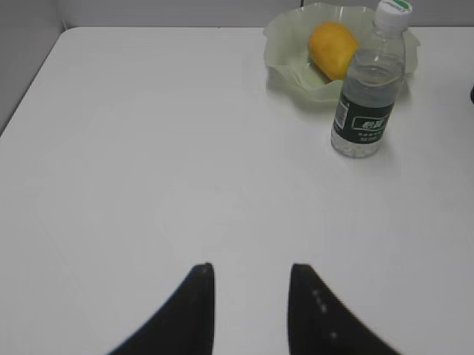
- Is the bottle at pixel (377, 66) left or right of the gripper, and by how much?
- 5.0 in right.
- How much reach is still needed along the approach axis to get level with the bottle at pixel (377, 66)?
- 12.3 in.
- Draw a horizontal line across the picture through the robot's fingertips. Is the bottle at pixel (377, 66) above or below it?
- Above.
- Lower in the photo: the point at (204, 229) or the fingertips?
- The fingertips.
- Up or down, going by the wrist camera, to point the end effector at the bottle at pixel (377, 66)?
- Up.
